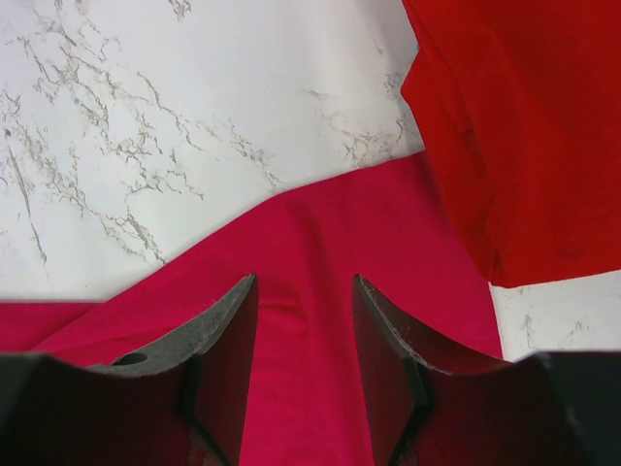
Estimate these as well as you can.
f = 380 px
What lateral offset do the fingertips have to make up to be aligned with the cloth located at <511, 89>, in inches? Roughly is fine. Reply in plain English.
Taken left-right from the claw, the cloth located at <511, 89> is located 3 inches right.
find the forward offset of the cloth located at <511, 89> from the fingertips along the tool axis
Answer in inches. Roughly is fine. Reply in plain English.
The remaining forward travel before the fingers are even with the cloth located at <511, 89> is 2 inches.
